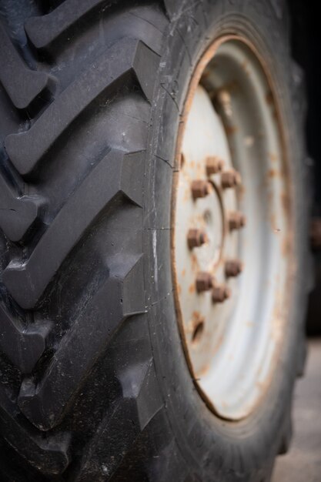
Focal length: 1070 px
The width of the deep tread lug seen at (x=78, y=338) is 5 centimeters.
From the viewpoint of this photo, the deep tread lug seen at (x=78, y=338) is 154 centimeters away.
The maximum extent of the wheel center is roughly 52 centimeters.
